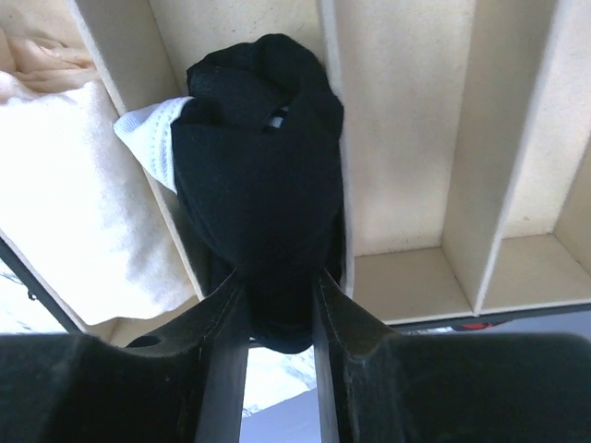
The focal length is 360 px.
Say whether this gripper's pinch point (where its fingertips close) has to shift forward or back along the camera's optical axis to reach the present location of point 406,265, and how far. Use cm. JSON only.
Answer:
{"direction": "forward", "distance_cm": 3.8}

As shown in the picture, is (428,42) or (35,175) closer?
(35,175)

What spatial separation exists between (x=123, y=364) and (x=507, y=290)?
0.17 meters

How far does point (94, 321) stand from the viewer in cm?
15.4

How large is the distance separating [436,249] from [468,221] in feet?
0.14

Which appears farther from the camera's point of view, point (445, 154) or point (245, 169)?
point (445, 154)

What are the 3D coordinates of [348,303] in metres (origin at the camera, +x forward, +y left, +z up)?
(0.098, -0.014, -0.022)

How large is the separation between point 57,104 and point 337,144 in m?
0.08

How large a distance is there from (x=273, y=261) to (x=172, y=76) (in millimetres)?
78

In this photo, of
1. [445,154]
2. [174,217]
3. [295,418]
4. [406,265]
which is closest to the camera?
[174,217]

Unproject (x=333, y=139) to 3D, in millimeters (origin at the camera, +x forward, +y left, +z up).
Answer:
(106, -10, 24)

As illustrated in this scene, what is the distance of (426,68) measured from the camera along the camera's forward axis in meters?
0.14

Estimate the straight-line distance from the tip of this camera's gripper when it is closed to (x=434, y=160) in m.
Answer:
0.08

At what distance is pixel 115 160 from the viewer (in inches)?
4.07

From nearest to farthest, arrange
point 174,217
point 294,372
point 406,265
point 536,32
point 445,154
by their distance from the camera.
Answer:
point 536,32 < point 174,217 < point 445,154 < point 406,265 < point 294,372

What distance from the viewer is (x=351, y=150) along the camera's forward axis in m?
0.16

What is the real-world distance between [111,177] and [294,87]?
0.198 feet

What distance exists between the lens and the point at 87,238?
11.9 centimetres

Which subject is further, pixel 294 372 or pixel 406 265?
pixel 294 372

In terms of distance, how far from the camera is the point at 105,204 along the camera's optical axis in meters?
0.11

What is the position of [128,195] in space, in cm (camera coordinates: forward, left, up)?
(11.2, 5.2, 0.9)

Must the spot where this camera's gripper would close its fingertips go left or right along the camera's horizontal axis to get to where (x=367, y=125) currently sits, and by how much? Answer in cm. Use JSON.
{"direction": "right", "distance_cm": 3.5}

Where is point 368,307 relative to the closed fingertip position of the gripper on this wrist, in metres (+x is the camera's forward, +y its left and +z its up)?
(0.021, -0.039, -0.020)

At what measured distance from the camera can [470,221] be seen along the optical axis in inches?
6.04

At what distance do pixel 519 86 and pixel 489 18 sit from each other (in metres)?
0.03

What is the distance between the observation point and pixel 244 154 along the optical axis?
0.10m

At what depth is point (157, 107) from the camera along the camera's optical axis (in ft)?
0.35
